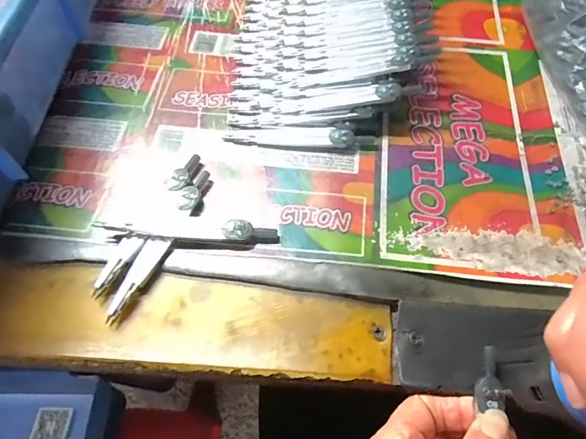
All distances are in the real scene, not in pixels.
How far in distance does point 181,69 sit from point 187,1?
0.313ft

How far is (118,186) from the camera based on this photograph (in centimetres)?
29.9

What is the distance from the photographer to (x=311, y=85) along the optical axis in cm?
31.9

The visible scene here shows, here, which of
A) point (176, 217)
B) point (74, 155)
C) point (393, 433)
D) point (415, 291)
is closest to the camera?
point (393, 433)

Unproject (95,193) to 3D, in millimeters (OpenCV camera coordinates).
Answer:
(-134, -17, 298)

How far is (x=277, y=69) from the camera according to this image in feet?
1.11

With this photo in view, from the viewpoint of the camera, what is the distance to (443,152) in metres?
0.31

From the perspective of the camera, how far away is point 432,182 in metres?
0.29

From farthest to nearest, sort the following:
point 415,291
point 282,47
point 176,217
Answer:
point 282,47
point 176,217
point 415,291

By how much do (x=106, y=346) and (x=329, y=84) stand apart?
0.756 feet

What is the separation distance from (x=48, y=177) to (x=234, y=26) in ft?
0.67

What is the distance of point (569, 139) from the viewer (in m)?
0.31

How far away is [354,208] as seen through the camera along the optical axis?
28.2cm

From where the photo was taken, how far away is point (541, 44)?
0.35 metres

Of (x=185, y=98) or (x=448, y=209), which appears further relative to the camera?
(x=185, y=98)

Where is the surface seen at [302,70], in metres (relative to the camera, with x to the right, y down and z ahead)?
(0.008, -0.118, 0.328)

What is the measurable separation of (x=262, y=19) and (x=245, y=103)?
10.3 cm

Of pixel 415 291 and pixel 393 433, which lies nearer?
pixel 393 433

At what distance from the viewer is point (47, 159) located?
12.23 inches

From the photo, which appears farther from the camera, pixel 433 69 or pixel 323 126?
pixel 433 69

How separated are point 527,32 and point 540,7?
0.072 ft

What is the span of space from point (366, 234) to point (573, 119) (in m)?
0.20

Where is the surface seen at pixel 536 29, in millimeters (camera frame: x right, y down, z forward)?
(218, -171, 354)
